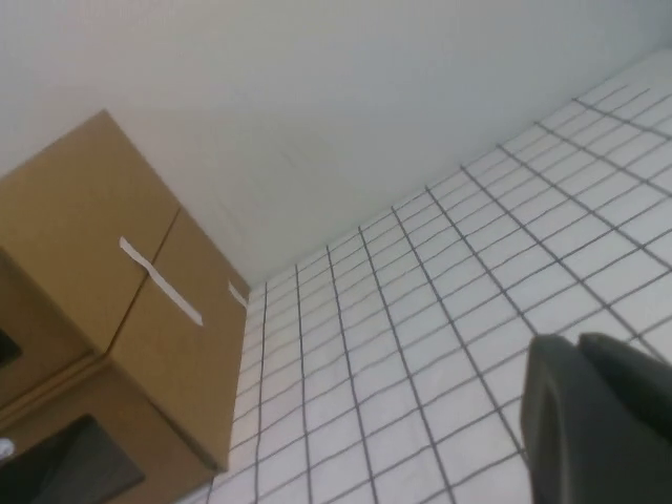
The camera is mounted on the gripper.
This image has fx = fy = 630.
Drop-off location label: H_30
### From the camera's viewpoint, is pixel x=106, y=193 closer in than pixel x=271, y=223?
yes

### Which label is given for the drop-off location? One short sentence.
The drop-off location label is H_30.

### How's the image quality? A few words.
Soft and slightly blurry, dim even light

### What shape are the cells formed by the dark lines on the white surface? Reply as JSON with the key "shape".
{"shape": "rectangular"}

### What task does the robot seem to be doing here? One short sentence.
No clear task is visible; the gripper just seems to be hovering near a gridded white surface with a cardboard box on it.

